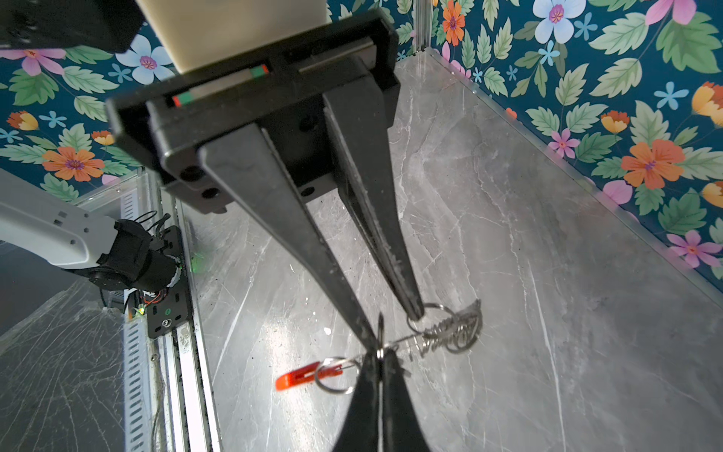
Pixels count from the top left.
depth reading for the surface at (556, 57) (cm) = 44.9
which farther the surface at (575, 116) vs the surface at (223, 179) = surface at (575, 116)
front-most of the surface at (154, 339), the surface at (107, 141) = surface at (154, 339)
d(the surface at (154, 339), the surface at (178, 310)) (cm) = 5.4
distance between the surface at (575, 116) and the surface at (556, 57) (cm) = 10.3
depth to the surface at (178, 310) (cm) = 44.0
